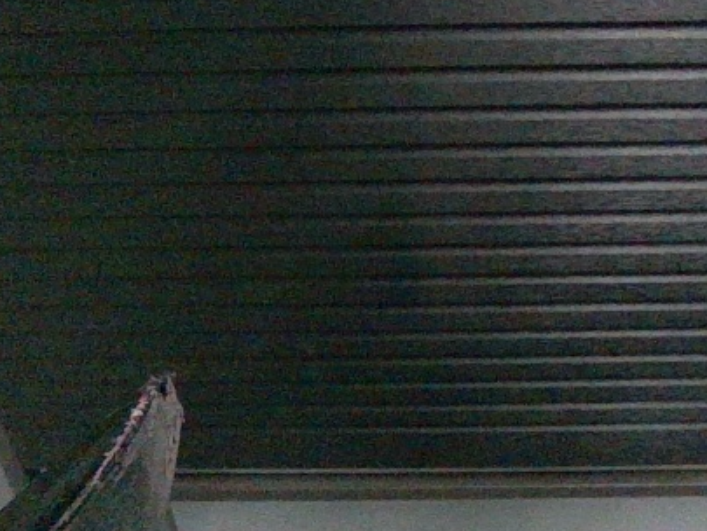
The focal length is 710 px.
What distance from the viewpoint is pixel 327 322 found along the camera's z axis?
0.466 m

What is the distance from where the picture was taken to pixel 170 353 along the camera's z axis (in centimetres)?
49.1

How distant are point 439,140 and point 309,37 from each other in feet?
0.302

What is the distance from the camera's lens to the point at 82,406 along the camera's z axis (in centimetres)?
53.6

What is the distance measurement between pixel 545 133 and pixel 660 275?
0.420 feet

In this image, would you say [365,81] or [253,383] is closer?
[365,81]

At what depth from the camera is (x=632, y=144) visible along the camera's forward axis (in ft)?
1.290

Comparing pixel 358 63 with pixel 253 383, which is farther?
pixel 253 383

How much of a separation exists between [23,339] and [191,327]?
0.398ft

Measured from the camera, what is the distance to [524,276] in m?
0.440

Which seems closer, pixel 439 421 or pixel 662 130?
pixel 662 130

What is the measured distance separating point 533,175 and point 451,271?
7.9cm

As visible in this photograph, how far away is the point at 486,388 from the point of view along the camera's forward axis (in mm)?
502

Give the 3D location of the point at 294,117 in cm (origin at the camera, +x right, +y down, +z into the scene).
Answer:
(-3.3, -8.3, 39.3)

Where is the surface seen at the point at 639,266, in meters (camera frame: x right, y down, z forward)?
(0.180, 0.001, 0.434)

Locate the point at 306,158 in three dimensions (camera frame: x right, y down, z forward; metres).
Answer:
(-0.027, -0.062, 0.406)

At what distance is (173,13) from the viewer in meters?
0.364

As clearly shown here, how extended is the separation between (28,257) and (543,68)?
33.6 cm

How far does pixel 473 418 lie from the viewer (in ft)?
1.719

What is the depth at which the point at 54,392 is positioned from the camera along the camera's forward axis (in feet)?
1.731

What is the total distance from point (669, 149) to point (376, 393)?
25.7cm
